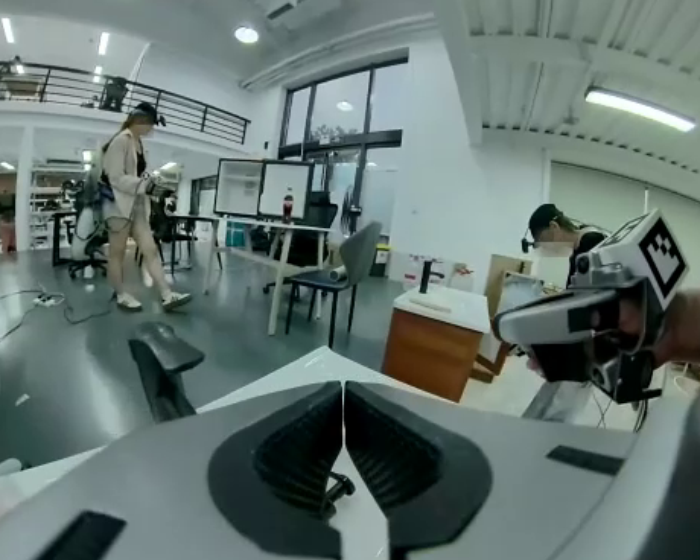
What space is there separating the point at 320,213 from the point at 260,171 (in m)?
0.874

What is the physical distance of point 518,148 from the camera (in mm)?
2688

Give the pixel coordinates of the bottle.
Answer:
[334,489]

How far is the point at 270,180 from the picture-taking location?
1.557m

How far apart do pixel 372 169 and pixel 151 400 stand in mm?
4548

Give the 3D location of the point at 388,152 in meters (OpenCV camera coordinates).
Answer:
(0.732, -2.338, 3.886)

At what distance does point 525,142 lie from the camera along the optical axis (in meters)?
2.609

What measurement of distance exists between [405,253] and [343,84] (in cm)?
403.1

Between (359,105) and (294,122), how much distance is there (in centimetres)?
180.8

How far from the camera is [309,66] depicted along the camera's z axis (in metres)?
4.016

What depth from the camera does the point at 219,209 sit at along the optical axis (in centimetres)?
165.5

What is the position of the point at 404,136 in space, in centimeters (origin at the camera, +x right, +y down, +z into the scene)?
(94.3, -244.9, 349.4)

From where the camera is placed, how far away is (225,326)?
1.496 m

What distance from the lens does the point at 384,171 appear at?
3981 mm

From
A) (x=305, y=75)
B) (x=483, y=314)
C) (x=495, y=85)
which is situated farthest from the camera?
(x=305, y=75)

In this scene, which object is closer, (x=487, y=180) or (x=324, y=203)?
(x=324, y=203)

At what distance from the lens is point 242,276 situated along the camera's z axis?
9.100 ft

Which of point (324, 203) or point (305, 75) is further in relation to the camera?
point (305, 75)
